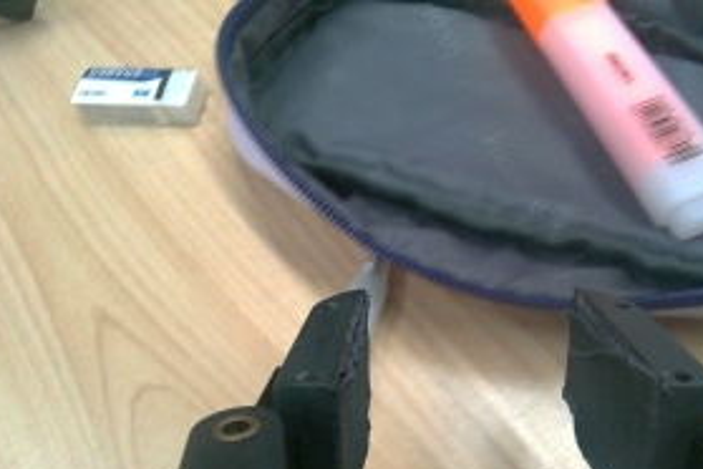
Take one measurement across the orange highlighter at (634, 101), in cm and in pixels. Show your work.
True size ≈ 2.4 cm
Edge pixels: (596, 127), (665, 81)
Size in pixels = sqrt((665 - 596)^2 + (127 - 81)^2) = 83 px
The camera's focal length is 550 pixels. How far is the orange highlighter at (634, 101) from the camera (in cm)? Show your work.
Depth = focal length * true size / size in pixels = 550 * 2.4 / 83 = 15.9 cm
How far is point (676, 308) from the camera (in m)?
0.122
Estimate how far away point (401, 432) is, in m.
0.145
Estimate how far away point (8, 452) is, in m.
0.148
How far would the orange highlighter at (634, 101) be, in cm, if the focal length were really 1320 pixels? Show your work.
Depth = focal length * true size / size in pixels = 1320 * 2.4 / 83 = 38.2 cm
